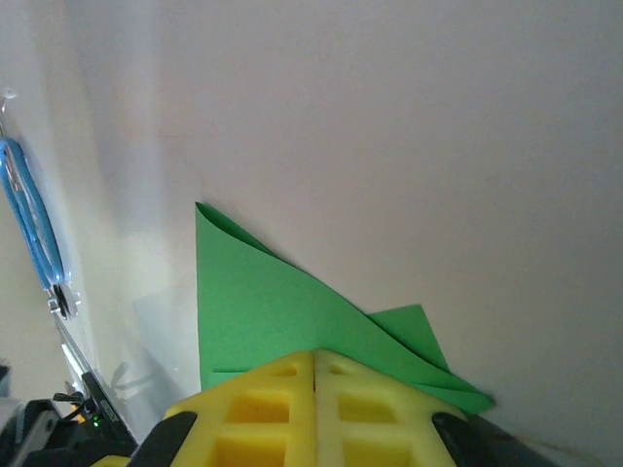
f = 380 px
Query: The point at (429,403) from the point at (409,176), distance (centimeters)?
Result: 3.9 cm
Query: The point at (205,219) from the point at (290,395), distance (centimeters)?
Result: 6.0 cm
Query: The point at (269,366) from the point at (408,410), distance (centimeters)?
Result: 3.1 cm
